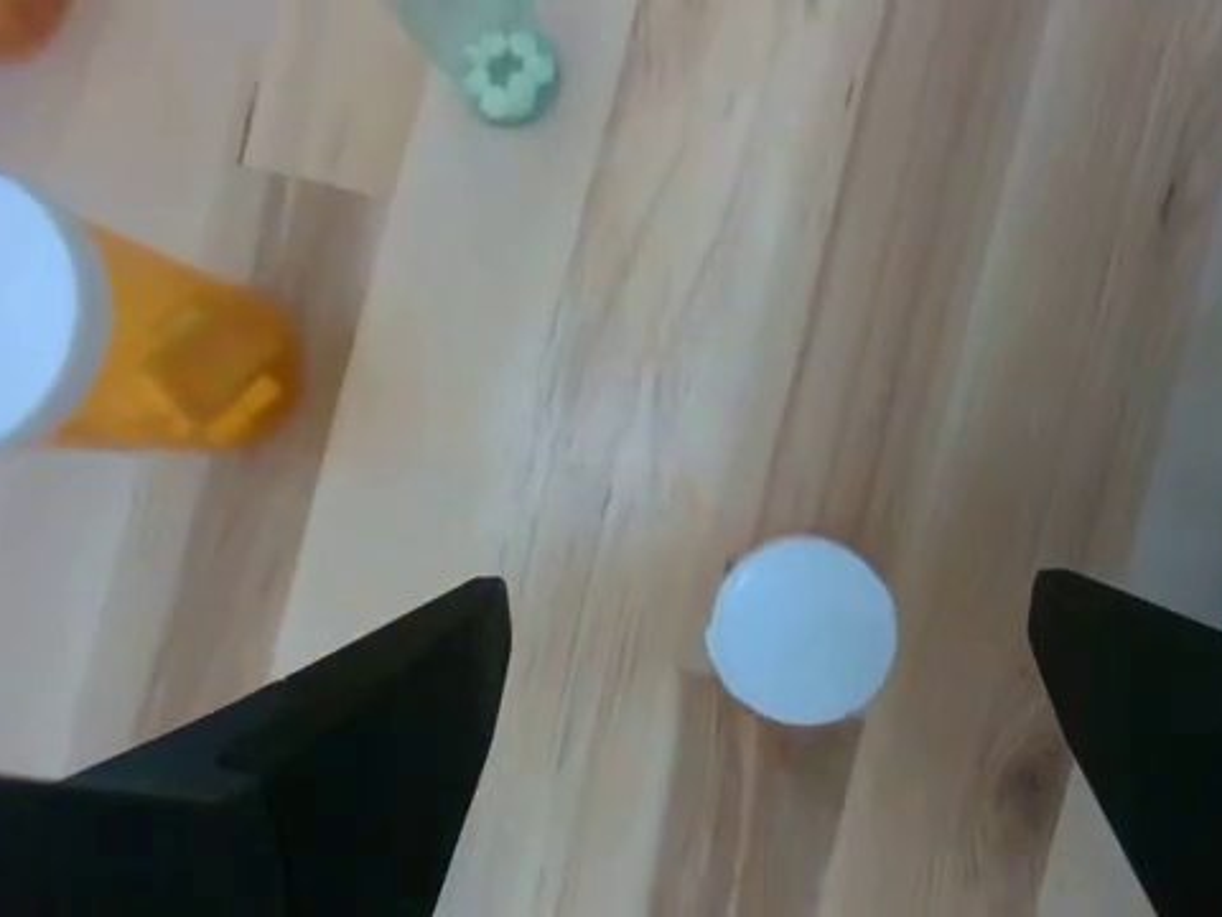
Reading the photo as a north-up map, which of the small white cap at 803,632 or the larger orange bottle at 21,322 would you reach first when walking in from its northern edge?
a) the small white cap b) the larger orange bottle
b) the larger orange bottle
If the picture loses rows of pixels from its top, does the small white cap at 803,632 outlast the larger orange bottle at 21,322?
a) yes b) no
a) yes
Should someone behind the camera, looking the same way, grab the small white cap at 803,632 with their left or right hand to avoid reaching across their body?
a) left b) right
b) right
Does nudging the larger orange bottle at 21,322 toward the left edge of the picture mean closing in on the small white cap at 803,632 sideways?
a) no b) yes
a) no
